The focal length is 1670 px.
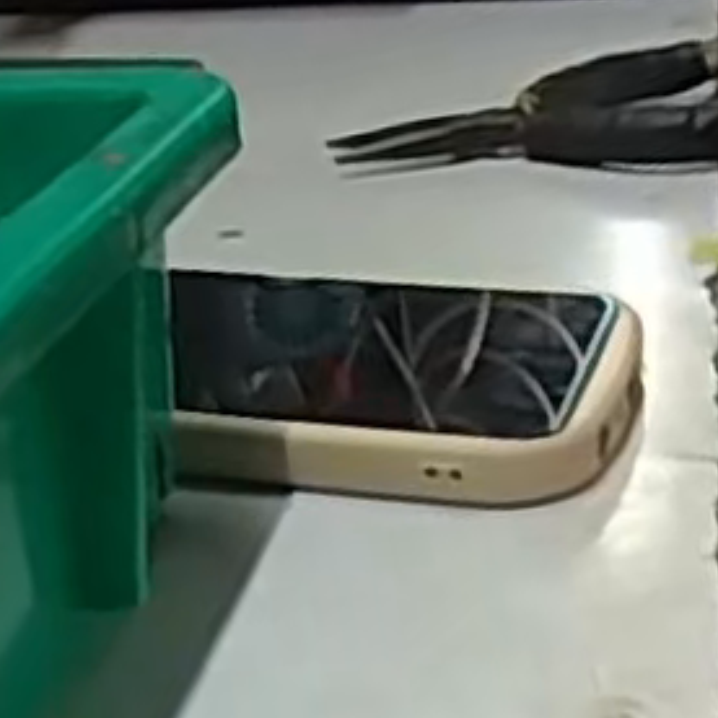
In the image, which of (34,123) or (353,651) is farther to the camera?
(34,123)

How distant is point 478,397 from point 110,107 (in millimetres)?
236

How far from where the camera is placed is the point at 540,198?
1.579 feet

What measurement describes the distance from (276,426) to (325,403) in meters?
0.189

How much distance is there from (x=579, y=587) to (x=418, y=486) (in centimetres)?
3.7

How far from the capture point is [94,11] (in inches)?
29.35

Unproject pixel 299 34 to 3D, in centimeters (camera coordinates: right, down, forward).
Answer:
(-2.5, -13.7, 70.0)

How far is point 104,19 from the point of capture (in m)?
0.728

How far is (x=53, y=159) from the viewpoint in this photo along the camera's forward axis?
0.955ft

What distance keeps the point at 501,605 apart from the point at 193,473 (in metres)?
0.072

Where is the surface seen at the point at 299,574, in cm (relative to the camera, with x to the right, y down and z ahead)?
(-1.0, 3.5, 27.9)

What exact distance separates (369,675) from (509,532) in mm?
50

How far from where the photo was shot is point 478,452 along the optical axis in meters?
0.296

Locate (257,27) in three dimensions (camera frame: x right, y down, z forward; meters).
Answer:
(-0.043, -0.142, 0.705)

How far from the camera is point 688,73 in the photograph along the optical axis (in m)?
0.534

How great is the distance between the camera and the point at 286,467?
30.9 centimetres

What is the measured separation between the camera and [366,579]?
0.915 ft

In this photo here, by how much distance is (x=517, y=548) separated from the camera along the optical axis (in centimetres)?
28.8

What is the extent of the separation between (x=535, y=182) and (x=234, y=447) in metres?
0.200
